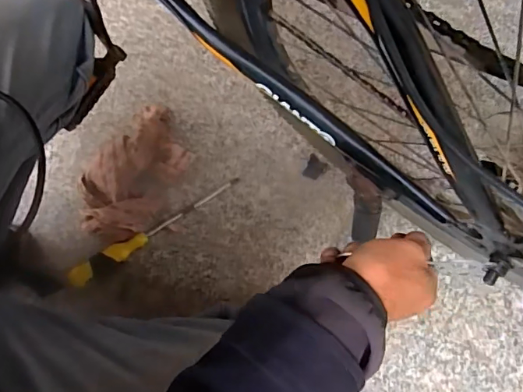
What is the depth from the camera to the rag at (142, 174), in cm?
64.7
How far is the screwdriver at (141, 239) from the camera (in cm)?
64.5
